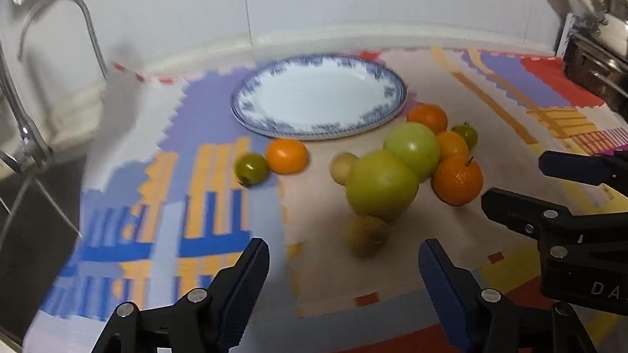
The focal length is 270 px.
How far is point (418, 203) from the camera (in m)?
0.210
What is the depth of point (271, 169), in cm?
22.6
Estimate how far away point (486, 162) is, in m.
0.246
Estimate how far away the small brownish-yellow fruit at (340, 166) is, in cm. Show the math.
True span ~ 2.5 cm
Edge pixels: (334, 180), (348, 152)
Apparent span = sqrt((348 - 334)**2 + (180 - 152)**2) = 31 px
Depth = focal length * true span / apparent span = 270 * 2.5 / 31 = 21.8 cm
